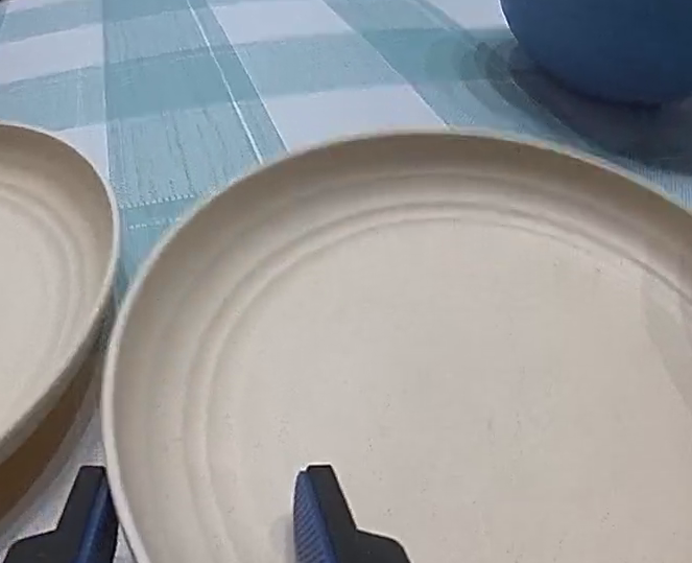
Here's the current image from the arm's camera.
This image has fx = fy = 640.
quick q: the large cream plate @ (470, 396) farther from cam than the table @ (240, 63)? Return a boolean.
false
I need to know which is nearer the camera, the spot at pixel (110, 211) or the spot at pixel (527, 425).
spot at pixel (527, 425)
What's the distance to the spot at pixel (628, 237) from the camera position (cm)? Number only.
20.3
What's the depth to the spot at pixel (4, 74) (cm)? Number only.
32.4
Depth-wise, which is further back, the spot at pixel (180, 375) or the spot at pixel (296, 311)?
spot at pixel (296, 311)
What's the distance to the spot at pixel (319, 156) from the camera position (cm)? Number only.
19.4
